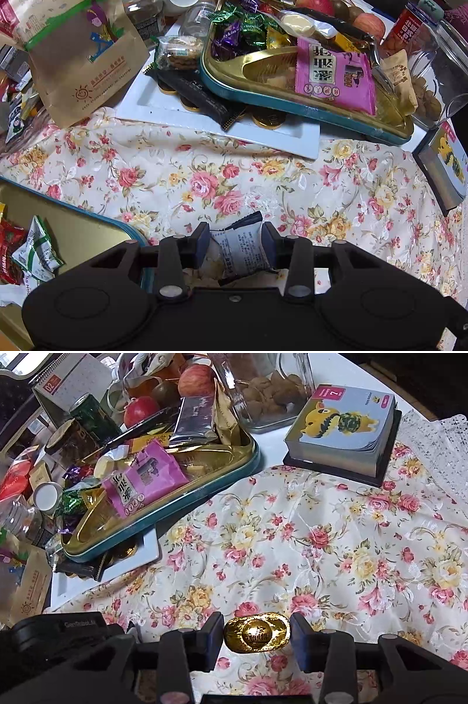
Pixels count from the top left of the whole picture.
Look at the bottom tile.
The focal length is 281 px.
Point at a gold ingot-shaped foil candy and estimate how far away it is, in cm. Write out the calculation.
Pixel: (257, 636)
Opposite edges: (255, 614), (259, 652)
Size in the image = √((259 − 255)² + (652 − 614)²) = 38 px
Physical size ≈ 1.9 cm
Distance from the camera = focal length × physical size ÷ size in the image = 281 × 1.9 ÷ 38 = 14.0 cm
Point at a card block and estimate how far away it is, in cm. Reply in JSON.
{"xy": [346, 428], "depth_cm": 30.0}
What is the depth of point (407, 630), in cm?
21.9
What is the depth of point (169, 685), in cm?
6.2
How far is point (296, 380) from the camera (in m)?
0.34
